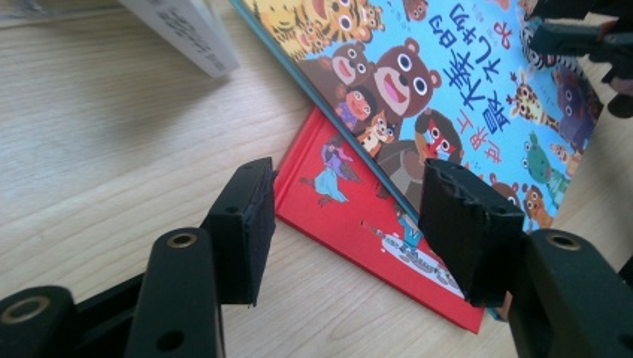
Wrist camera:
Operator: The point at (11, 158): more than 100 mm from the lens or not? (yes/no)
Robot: Yes.
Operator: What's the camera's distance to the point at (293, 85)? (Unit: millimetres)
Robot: It's 193 mm away.
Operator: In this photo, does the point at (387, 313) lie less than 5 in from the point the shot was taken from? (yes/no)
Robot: No.
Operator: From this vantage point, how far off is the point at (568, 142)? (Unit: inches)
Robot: I'd estimate 11.2 in.
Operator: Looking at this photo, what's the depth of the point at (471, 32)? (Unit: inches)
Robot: I'd say 9.5 in.
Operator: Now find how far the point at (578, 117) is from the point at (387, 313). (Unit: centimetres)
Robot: Best guess: 26.2 cm.
